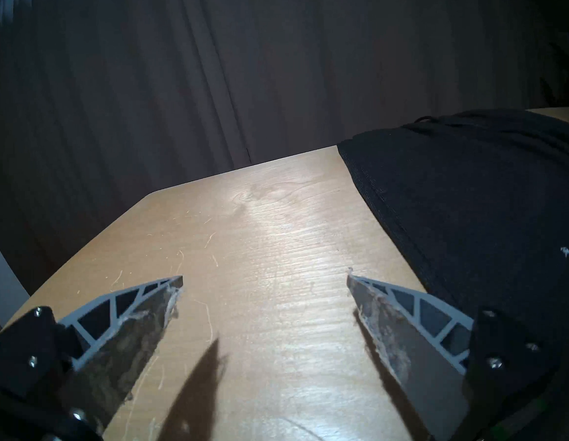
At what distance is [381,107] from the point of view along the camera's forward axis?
41.04 inches

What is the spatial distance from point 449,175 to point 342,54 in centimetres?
96.6

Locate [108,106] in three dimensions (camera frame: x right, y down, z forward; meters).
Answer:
(-0.850, -0.554, 0.996)

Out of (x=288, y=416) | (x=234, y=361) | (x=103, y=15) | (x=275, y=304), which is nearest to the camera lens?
(x=288, y=416)

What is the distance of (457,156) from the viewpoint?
0.276 meters

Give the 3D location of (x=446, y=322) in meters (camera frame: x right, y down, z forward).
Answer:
(0.049, 0.031, 0.067)

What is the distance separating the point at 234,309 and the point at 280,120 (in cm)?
104.9

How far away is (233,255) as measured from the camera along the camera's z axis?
21.6 centimetres

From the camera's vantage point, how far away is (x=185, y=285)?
192 millimetres

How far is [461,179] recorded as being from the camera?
0.754ft

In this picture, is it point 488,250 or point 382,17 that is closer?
point 488,250

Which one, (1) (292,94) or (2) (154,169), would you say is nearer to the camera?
(1) (292,94)

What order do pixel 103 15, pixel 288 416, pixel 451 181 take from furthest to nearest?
1. pixel 103 15
2. pixel 451 181
3. pixel 288 416

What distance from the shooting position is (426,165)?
0.904ft

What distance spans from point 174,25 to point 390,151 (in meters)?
1.078

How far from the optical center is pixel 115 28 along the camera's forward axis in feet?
2.721

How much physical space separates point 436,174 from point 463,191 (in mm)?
49

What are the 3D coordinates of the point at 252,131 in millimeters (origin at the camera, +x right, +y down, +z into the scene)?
(-147, -413, 1082)

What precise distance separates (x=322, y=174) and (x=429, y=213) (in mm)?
180

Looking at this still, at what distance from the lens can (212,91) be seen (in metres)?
0.985

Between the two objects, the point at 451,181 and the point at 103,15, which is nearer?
the point at 451,181

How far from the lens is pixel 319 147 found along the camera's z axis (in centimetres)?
113.2

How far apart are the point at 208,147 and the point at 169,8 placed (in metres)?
0.630
